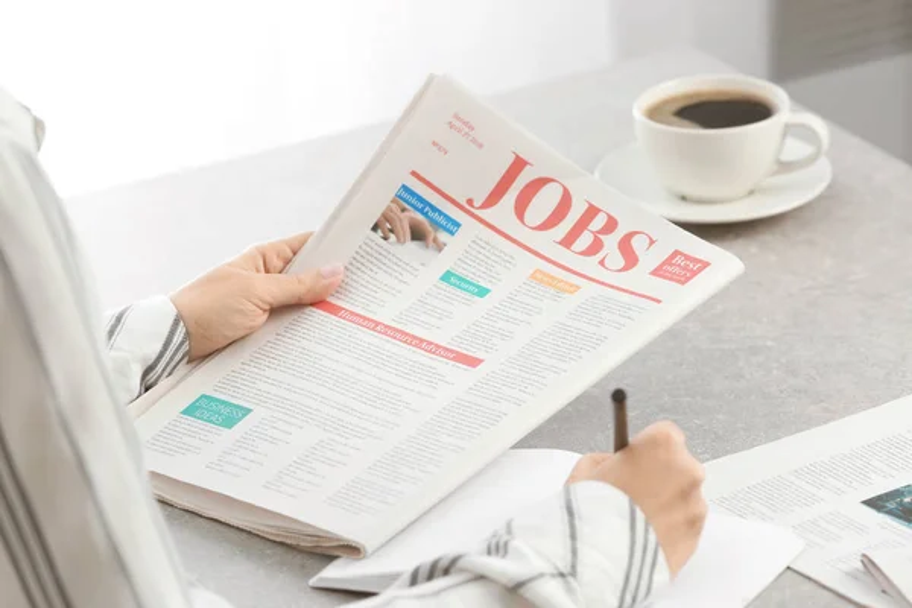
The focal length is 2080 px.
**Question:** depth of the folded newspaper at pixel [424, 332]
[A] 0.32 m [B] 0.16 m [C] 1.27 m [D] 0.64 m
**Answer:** C

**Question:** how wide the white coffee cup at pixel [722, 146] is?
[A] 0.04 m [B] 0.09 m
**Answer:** B

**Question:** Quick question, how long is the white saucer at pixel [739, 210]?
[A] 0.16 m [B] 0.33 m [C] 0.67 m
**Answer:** A

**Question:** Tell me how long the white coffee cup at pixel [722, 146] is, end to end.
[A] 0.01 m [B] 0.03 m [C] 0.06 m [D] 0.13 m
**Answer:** D

